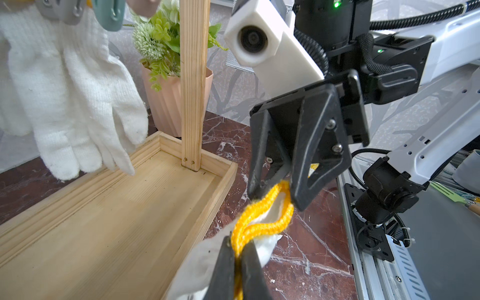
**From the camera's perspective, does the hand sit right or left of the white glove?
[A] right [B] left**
[A]

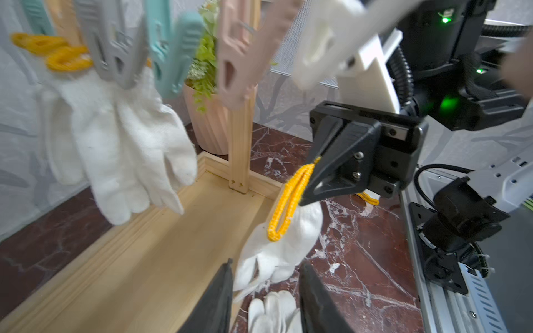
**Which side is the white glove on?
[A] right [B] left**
[B]

